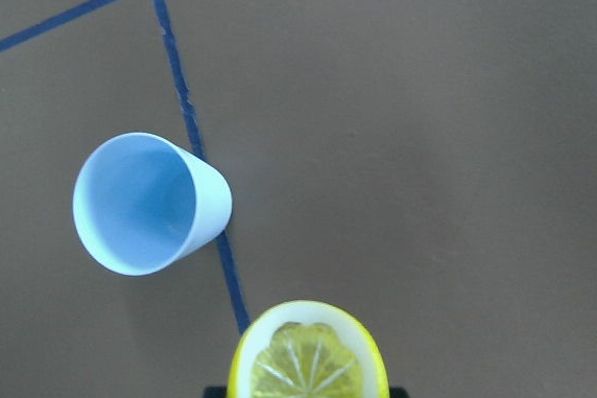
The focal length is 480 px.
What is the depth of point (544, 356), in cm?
27.7
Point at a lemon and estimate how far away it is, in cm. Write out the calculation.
Location: (306, 353)
Endpoints: (236, 352), (378, 352)
Size in pixels = 378 − 236 = 142 px
True size ≈ 4.1 cm
Distance from the camera = focal length × true size / size in pixels = 480 × 4.1 / 142 = 13.9 cm
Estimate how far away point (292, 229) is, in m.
0.322
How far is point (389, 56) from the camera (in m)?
0.318
